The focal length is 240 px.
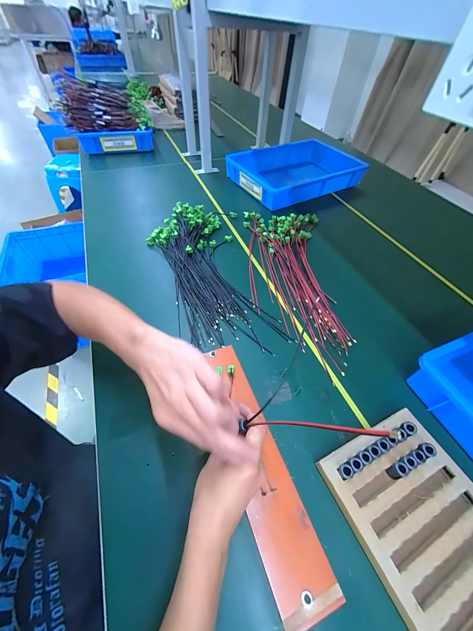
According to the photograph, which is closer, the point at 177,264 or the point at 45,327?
the point at 45,327

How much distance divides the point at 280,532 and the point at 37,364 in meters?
0.414

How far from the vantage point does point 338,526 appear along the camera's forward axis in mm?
305

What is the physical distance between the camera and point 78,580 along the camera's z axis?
272 millimetres

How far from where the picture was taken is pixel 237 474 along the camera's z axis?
26.5 centimetres

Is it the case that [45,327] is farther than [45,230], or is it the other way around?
[45,230]

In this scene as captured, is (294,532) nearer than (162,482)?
Yes

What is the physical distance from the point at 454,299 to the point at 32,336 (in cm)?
81.9

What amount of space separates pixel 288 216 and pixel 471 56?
53.1 cm

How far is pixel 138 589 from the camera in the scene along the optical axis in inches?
10.59

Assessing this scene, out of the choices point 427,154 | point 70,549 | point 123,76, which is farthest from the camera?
point 427,154

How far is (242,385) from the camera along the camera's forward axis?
0.406 m

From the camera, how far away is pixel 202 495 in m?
0.263

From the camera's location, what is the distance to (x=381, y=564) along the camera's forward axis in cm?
27.3

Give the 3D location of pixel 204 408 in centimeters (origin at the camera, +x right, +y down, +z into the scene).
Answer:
(-3.2, 9.0, 23.4)

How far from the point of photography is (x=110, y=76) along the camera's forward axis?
5.741 ft

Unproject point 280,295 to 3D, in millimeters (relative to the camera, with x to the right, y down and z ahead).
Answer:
(101, -46, 555)

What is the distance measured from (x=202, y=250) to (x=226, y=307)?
0.677ft

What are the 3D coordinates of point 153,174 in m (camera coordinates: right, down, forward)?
(-0.307, -0.523, 0.887)

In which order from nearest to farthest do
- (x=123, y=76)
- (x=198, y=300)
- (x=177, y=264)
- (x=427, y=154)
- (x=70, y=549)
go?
(x=70, y=549) → (x=198, y=300) → (x=177, y=264) → (x=123, y=76) → (x=427, y=154)

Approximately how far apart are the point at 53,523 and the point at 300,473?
1.042ft

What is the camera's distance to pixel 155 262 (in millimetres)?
658

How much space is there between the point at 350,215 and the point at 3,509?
963 mm
